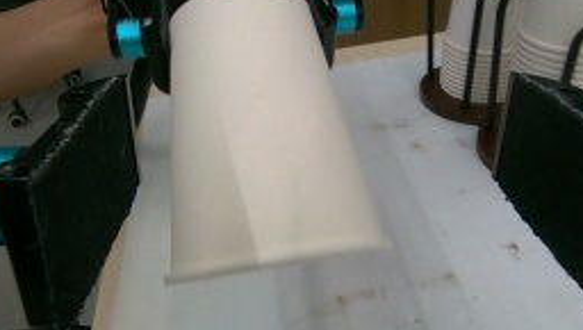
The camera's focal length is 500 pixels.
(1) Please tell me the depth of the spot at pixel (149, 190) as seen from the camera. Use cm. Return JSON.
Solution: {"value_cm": 41.3}
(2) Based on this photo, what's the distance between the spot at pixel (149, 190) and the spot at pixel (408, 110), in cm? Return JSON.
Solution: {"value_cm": 24.9}
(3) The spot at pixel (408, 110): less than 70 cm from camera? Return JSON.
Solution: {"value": true}
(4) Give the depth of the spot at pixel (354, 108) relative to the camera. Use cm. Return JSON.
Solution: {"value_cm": 48.6}
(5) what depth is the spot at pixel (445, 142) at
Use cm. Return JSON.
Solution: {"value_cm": 42.5}
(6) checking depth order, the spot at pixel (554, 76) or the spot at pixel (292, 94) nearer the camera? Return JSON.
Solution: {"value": "spot at pixel (292, 94)"}
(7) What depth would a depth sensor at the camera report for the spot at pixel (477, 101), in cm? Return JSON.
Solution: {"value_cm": 44.6}
